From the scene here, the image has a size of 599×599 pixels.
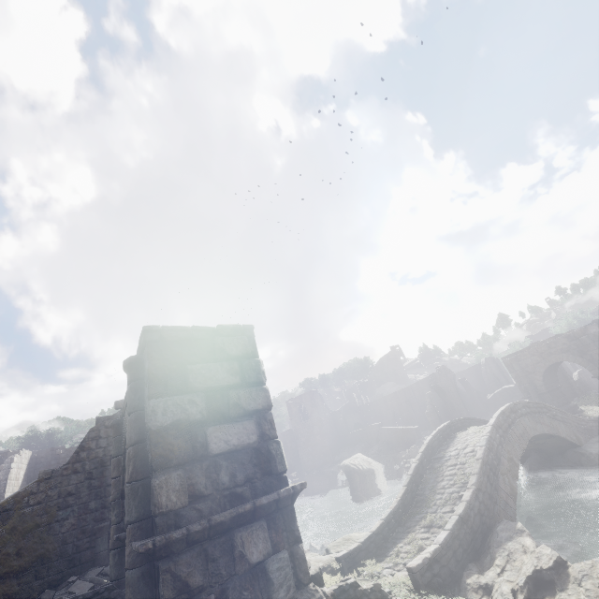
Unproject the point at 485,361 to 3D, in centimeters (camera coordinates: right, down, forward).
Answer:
(2861, 959, 4612)

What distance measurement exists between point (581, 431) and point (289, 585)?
20286 mm

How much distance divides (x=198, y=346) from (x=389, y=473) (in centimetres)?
3408

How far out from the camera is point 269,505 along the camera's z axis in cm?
571

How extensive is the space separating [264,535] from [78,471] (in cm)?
1247

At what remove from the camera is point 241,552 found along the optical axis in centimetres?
514

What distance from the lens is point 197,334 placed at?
693 cm

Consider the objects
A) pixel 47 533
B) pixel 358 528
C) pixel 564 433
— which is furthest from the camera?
pixel 358 528

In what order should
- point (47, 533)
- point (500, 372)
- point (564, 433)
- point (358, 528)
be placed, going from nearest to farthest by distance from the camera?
1. point (47, 533)
2. point (564, 433)
3. point (358, 528)
4. point (500, 372)

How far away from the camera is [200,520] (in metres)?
5.02

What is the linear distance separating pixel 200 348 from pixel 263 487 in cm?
315

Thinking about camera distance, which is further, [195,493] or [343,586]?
[343,586]

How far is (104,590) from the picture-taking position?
26.4ft

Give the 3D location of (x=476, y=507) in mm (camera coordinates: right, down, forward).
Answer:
(6394, 7507, 10797)

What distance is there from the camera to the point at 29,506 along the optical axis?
1209cm

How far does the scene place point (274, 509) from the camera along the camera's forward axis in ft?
19.0

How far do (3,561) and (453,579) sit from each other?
15.7m

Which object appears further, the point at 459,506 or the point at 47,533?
the point at 47,533

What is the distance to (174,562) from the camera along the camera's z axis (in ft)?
15.5

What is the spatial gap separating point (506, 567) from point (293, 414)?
45925 millimetres

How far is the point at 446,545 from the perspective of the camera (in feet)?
31.1

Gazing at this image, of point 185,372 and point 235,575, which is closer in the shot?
point 235,575

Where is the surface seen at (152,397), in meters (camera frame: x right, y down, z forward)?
(-2.86, 1.90, 5.82)
